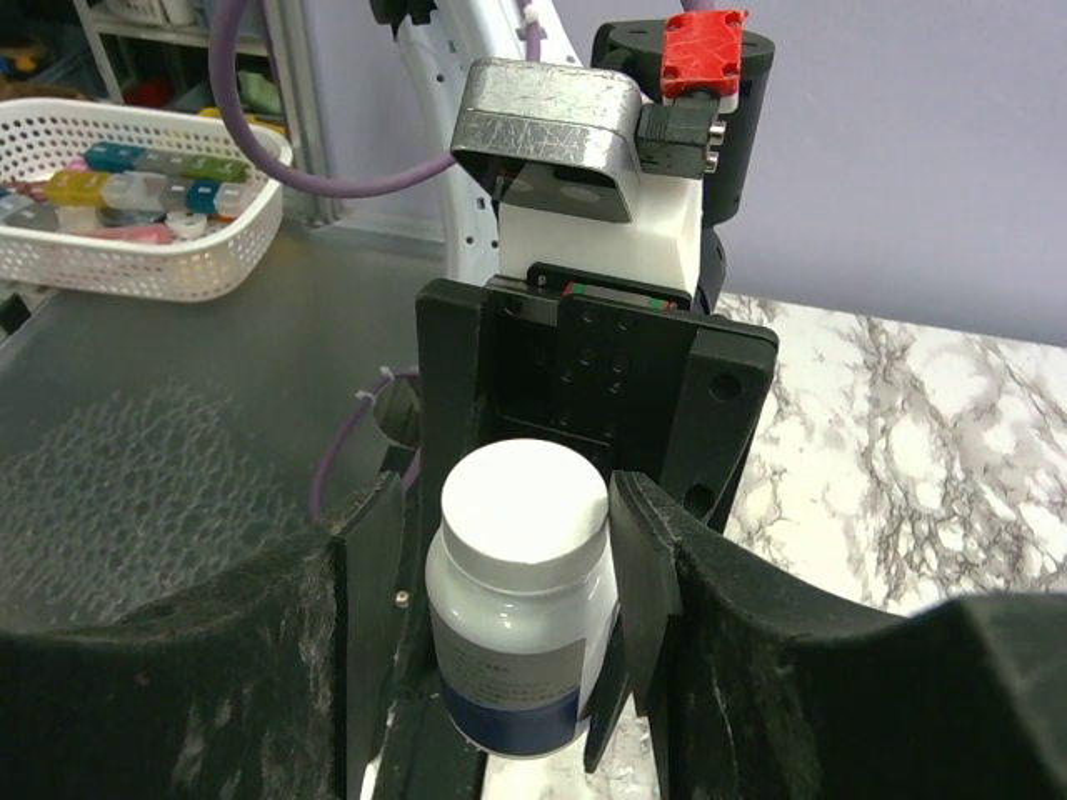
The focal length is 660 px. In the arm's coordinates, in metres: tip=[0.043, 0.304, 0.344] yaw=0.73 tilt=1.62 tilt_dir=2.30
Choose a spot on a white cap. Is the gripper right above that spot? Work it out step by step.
White cap: at (524, 504)
Where the gripper would land: (505, 491)
Offset right in the picture ~ 0.004 m
Offset up in the picture ~ -0.004 m
Picture right, in the arm's axes = (cos(yaw), sin(yaw)) = (cos(0.73), sin(0.73)) = (0.745, 0.667)
Picture up, in the arm's axes = (-sin(yaw), cos(yaw)) = (-0.667, 0.745)
Move = offset right * picture right + offset up * picture up = 0.004 * (0.745, 0.667) + (-0.004) * (-0.667, 0.745) = (0.006, 0.000) m
Goal = tip + move = (0.043, 0.304) + (0.006, 0.000) = (0.049, 0.304) m
Distance to move = sqrt(0.006**2 + 0.000**2) = 0.006 m
Lined up (within 0.02 m)? 0.006 < 0.02, so yes
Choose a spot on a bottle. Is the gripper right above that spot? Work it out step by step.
Bottle: at (520, 574)
Where the gripper would land: (505, 491)
Offset right in the picture ~ 0.004 m
Offset up in the picture ~ -0.020 m
Picture right, in the arm's axes = (cos(yaw), sin(yaw)) = (cos(0.73), sin(0.73)) = (0.745, 0.667)
Picture up, in the arm's axes = (-sin(yaw), cos(yaw)) = (-0.667, 0.745)
Move = offset right * picture right + offset up * picture up = 0.004 * (0.745, 0.667) + (-0.020) * (-0.667, 0.745) = (0.016, -0.012) m
Goal = tip + move = (0.043, 0.304) + (0.016, -0.012) = (0.059, 0.292) m
Distance to move = sqrt(0.016**2 + (-0.012)**2) = 0.02000 m
Lined up (within 0.02 m)? 0.02000 >= 0.02, so no
